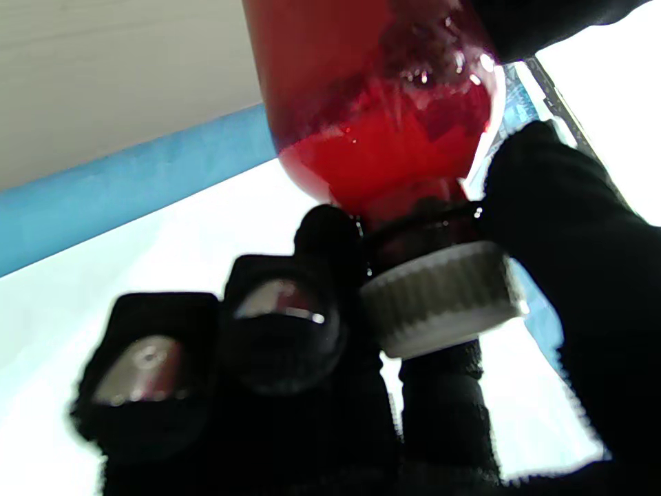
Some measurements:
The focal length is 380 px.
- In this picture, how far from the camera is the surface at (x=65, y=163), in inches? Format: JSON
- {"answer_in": 16.3}
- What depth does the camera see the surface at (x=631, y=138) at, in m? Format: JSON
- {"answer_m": 1.583}
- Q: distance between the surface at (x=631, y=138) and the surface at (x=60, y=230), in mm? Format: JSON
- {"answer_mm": 2010}
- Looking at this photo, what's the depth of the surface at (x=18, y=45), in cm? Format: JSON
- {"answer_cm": 25.6}
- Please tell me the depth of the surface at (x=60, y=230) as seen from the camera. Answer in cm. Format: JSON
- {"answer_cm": 45.4}
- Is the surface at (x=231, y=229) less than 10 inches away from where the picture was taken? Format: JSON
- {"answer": false}
